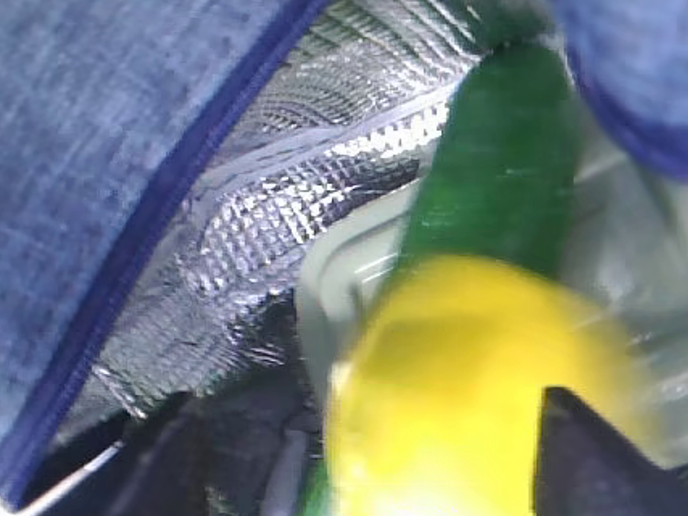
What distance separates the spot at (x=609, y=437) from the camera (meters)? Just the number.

0.097

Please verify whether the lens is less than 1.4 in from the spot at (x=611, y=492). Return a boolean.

False

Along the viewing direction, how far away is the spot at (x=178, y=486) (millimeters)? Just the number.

100

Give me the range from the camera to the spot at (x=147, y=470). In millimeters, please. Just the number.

92

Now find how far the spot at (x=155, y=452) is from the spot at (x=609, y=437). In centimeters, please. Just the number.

5.6

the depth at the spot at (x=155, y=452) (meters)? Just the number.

0.096

